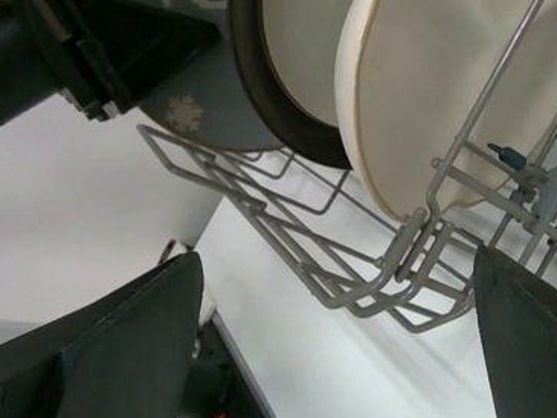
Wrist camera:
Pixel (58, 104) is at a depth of 0.761 m.
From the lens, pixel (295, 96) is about 0.371 m away.
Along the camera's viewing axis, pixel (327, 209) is 0.564 m out.
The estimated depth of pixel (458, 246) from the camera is 0.438 m.
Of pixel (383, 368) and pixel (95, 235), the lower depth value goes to pixel (383, 368).
